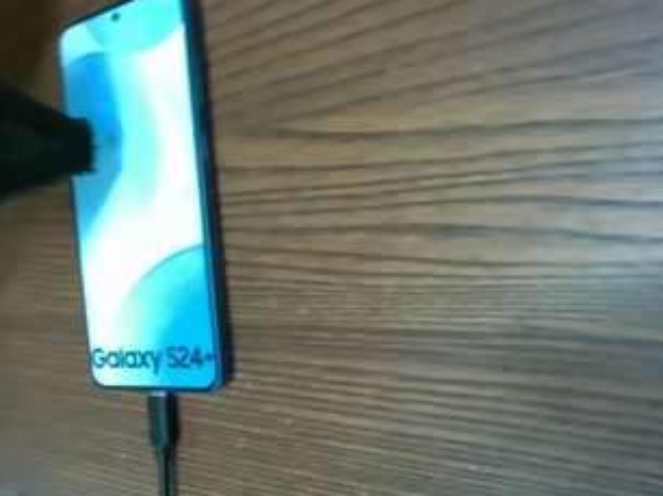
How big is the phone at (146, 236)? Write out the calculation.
Physical size ≈ 15.5 cm
Edges: (125, 2), (161, 388)
Apparent size = √((161 - 125)² + (388 - 2)²) = 388 px
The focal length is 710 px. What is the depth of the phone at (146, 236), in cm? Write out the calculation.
Depth = focal length · physical size / apparent size = 710 · 15.5 / 388 = 28.4 cm
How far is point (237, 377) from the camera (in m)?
0.278
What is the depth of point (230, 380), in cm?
27.9
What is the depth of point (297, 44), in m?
0.250
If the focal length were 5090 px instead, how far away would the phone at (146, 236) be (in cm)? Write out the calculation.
Depth = focal length · physical size / apparent size = 5090 · 15.5 / 388 = 203.3 cm
